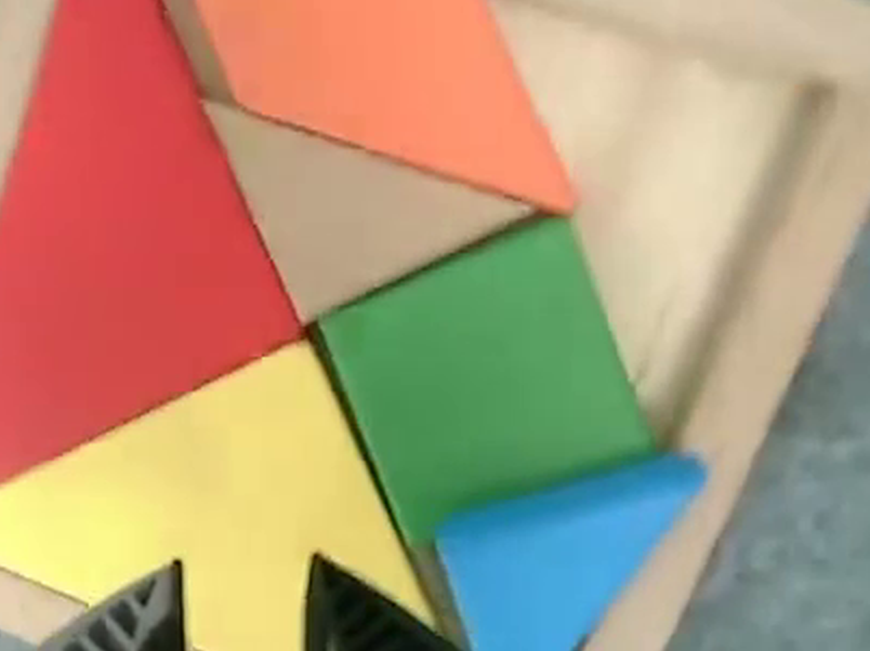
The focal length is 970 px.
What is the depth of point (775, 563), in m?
0.14
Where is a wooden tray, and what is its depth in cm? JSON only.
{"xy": [853, 128], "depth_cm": 12.0}
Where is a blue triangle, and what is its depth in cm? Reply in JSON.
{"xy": [557, 559], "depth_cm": 13.6}
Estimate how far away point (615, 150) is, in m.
0.13
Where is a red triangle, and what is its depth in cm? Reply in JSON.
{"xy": [115, 267], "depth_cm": 14.2}
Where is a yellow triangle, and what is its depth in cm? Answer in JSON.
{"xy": [189, 505], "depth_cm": 14.6}
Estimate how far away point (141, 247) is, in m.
0.14
